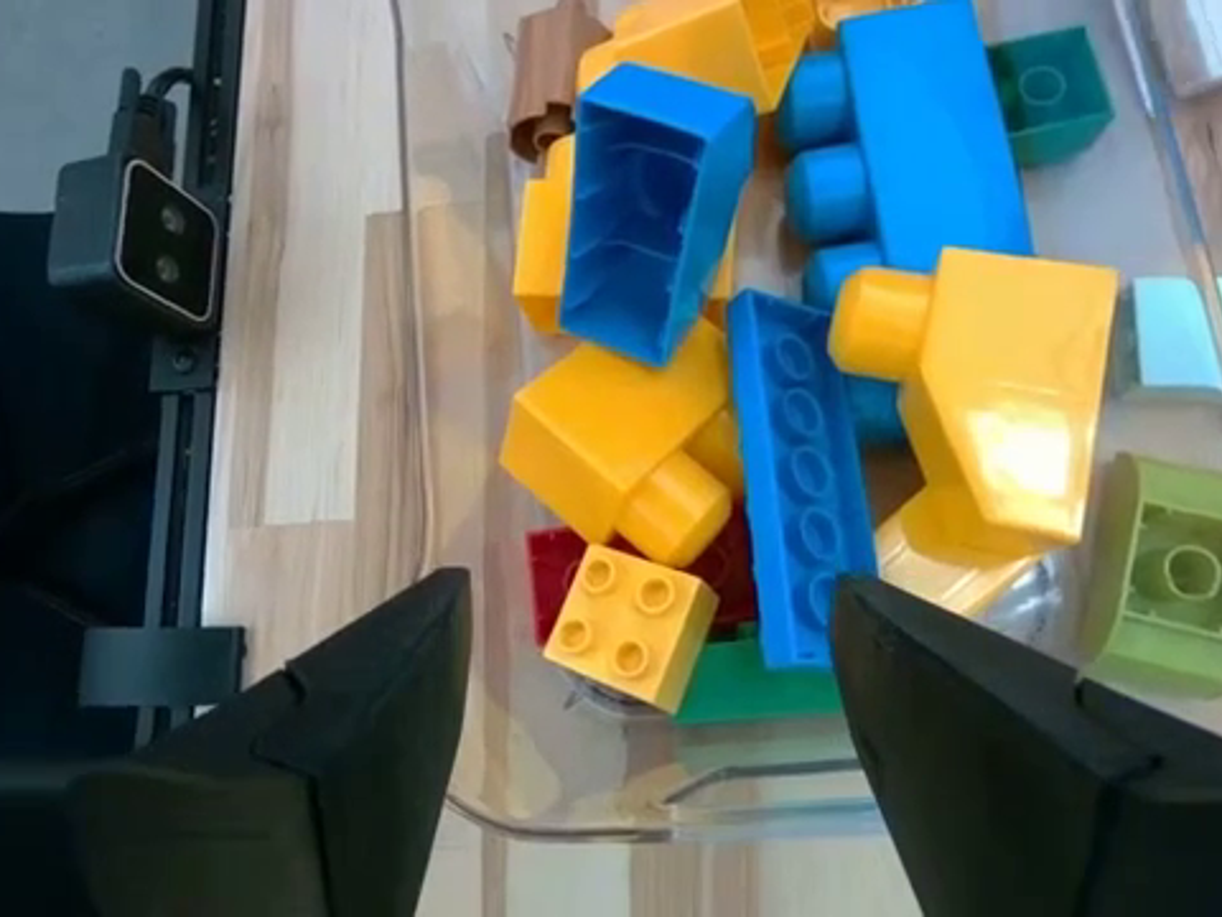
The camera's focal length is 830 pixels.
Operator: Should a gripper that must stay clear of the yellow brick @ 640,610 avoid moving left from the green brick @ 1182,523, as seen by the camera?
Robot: yes
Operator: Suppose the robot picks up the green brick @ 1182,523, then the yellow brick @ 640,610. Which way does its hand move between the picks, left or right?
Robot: left
